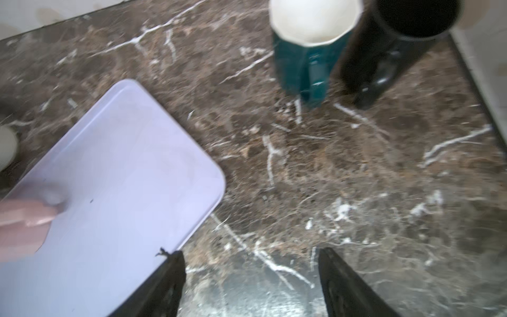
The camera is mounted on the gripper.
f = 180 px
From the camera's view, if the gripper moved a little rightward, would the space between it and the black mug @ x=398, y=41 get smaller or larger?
smaller
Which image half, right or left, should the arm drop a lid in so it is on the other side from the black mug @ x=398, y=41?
left
